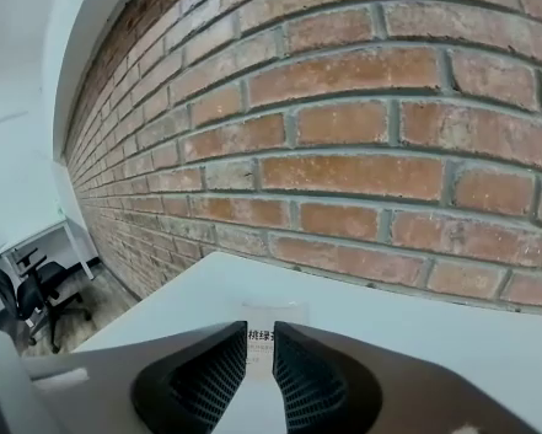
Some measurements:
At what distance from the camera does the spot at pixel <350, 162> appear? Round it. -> around 20 centimeters
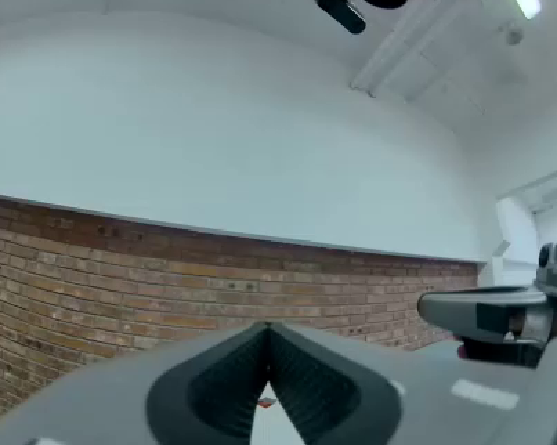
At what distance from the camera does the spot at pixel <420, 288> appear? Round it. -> around 134 centimeters
